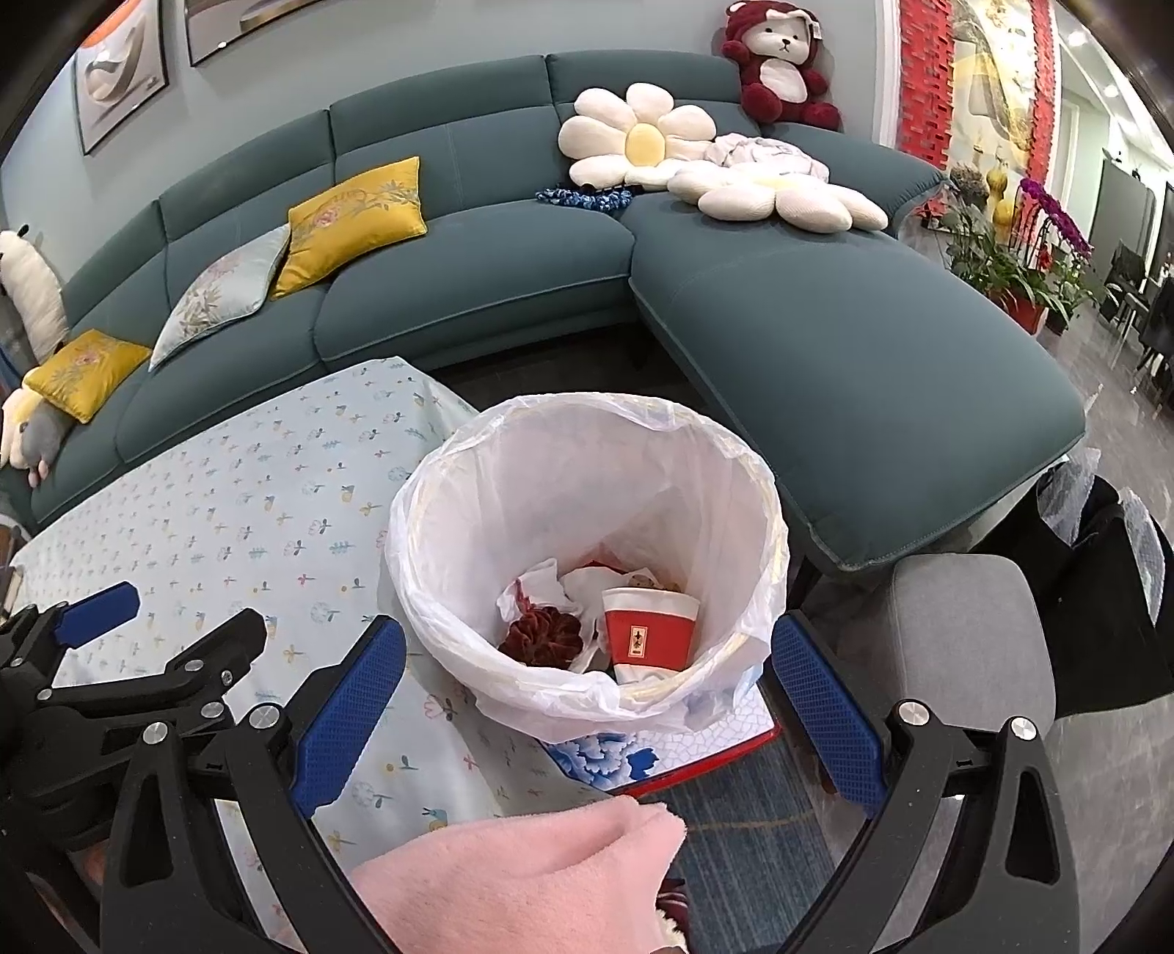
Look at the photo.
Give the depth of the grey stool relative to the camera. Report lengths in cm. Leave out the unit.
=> 37.8
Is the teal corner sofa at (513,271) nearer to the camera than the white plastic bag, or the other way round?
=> white plastic bag
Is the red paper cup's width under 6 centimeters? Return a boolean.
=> false
